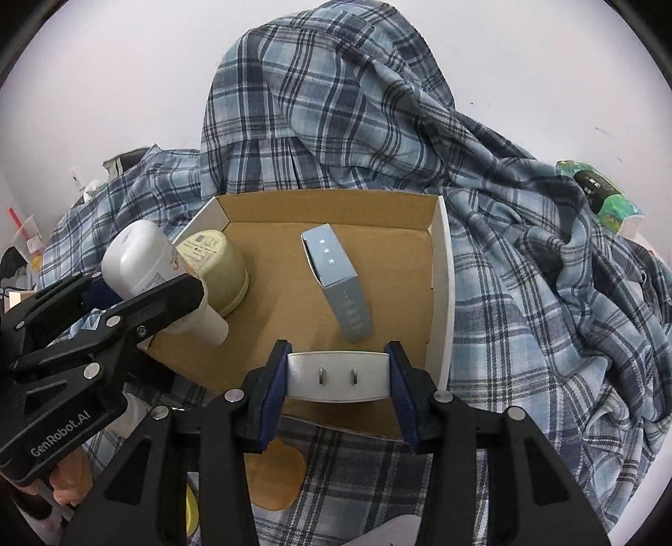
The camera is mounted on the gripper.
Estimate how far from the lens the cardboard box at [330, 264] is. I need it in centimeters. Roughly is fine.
13 cm.
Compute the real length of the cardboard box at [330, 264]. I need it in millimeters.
77 mm.
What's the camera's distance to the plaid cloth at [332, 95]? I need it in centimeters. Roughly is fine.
18 cm.
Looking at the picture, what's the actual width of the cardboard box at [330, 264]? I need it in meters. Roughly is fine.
0.02 m.
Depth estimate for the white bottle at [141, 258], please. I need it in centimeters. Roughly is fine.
9 cm.
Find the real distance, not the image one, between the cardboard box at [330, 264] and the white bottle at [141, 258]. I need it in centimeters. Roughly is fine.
9 cm.
